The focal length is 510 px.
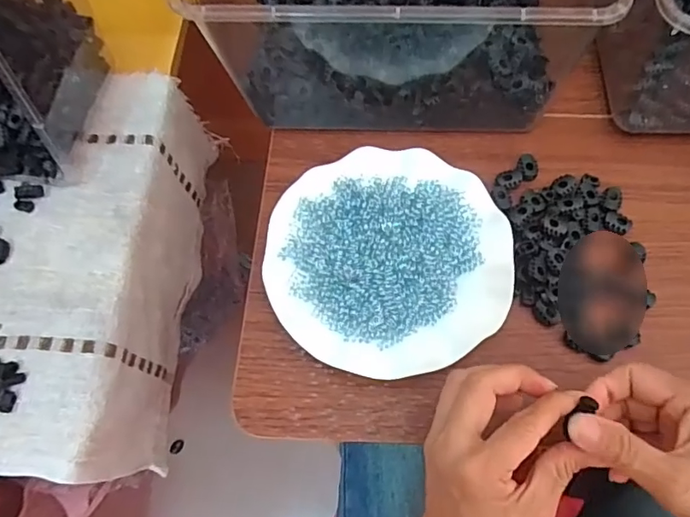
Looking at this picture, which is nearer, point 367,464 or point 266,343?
point 266,343

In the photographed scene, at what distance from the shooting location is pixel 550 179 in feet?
1.363

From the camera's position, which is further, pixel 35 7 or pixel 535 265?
pixel 35 7

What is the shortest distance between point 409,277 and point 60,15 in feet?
1.275

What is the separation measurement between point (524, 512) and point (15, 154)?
1.598 ft

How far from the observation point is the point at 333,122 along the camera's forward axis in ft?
1.448

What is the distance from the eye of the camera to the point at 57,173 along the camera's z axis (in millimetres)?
475

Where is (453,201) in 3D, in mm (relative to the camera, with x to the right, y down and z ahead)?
(86, -45, 396)

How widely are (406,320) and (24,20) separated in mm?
431

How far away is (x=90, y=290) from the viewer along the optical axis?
1.446ft

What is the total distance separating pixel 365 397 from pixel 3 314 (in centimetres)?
30.7

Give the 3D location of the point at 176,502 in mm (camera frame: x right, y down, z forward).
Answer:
(-270, 396, 847)

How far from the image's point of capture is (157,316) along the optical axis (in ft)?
1.654

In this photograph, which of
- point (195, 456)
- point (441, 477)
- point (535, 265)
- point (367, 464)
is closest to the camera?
point (441, 477)

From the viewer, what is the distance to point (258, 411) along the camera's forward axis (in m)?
0.373

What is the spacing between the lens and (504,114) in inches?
16.23

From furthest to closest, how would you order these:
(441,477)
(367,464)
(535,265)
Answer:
(367,464) > (535,265) > (441,477)

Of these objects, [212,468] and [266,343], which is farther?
[212,468]

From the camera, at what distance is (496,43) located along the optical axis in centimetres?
41.3

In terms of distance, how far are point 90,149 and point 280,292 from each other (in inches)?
9.97

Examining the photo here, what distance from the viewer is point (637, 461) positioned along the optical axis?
0.256m

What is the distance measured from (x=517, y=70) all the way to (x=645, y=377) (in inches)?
9.79

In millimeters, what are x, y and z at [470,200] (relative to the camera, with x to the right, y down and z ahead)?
(100, -46, 396)
